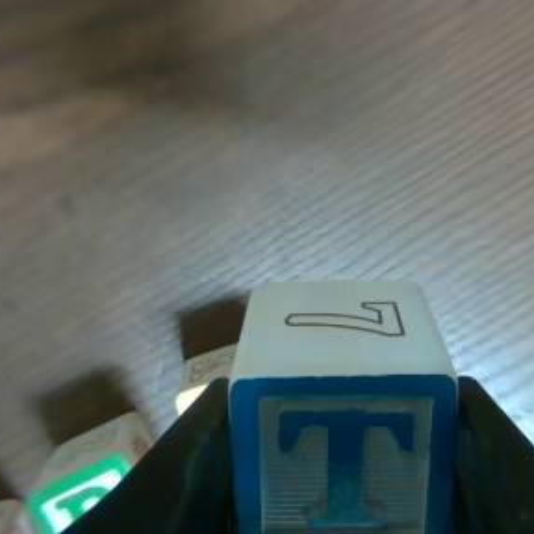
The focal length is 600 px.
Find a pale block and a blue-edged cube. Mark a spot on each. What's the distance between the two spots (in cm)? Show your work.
Pale block: at (91, 462), depth: about 17.7 cm
Blue-edged cube: at (342, 384), depth: about 7.7 cm
Offset in the image plane: about 9.0 cm
Depth offset = 17.7 - 7.7 = 10.0 cm
Distance = sqrt(offset in the image plane^2 + depth offset^2) = sqrt(9.0^2 + 10.0^2) = 13.5 cm
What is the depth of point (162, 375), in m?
0.205
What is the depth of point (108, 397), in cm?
20.3
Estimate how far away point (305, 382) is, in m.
0.077
